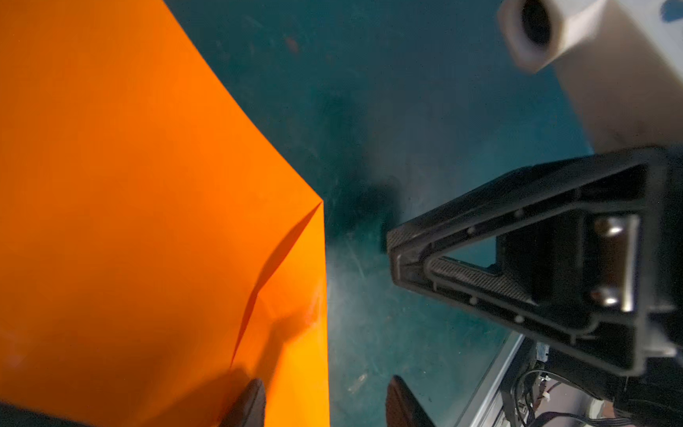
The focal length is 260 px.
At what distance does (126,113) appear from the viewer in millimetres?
78

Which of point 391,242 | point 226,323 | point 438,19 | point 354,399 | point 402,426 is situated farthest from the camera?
point 438,19

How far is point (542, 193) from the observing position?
0.094 metres

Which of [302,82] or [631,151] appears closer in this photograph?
[631,151]

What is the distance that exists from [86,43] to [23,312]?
71 millimetres

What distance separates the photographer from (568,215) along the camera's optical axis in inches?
3.71

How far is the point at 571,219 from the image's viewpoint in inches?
3.67

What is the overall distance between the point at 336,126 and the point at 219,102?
55 millimetres

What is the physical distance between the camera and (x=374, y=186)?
0.492ft

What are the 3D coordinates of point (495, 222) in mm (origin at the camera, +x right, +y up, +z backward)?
(58, -3, -105)

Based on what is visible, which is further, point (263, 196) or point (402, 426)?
point (263, 196)

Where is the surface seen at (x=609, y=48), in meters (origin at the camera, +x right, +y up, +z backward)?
(0.092, 0.053, -0.100)

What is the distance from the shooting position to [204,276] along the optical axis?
9.4 centimetres

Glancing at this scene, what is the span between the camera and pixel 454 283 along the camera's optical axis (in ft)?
0.353

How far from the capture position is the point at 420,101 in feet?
0.562

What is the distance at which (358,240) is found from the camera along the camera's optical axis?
14.4 centimetres

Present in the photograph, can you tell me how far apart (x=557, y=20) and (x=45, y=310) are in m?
0.183

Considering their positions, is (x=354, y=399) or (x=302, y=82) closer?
(x=302, y=82)

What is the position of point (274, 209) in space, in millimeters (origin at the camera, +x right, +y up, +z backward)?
(-29, 1, -111)

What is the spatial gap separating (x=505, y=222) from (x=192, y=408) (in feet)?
0.441

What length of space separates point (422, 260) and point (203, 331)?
90 mm

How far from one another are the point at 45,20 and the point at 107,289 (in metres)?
0.070

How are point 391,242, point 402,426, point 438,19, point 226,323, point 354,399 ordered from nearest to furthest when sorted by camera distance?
point 402,426, point 226,323, point 391,242, point 354,399, point 438,19
